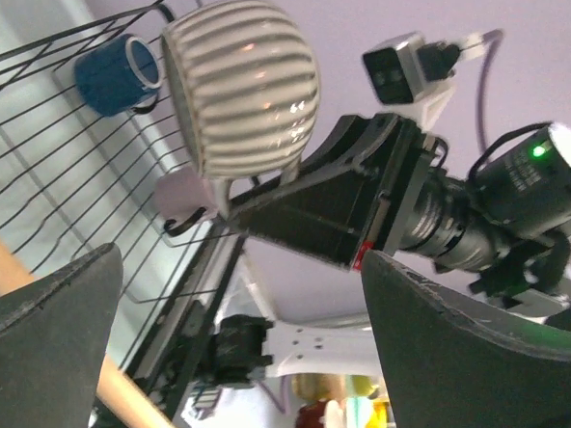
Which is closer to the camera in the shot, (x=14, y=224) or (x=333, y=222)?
(x=333, y=222)

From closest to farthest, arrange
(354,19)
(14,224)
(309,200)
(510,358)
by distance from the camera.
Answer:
(510,358), (309,200), (14,224), (354,19)

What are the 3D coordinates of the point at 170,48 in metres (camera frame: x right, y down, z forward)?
(-0.059, -0.084, 0.204)

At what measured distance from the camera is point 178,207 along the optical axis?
0.588 m

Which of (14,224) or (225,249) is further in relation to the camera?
(225,249)

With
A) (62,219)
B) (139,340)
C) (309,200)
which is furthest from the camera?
(139,340)

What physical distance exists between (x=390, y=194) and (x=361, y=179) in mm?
20

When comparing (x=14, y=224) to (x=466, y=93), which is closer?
(x=14, y=224)

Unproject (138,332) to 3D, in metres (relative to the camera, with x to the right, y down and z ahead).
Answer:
(-0.198, 0.159, 0.541)

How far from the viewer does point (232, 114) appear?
0.673 feet

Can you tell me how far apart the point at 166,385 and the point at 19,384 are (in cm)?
52.6

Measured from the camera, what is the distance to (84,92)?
1.692ft

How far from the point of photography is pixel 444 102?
28.6cm

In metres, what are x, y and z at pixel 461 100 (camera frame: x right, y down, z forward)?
(0.265, -0.172, 0.653)

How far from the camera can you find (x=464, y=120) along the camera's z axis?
2.192ft

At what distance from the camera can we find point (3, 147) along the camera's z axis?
16.48 inches

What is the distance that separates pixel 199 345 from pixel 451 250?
0.387 metres

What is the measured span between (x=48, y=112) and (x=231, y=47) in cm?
39.0

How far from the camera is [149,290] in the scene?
578 mm

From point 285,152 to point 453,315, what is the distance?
15.2cm

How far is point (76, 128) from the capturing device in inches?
20.30

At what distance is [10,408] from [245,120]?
6.34 inches

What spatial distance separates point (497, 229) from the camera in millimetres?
298
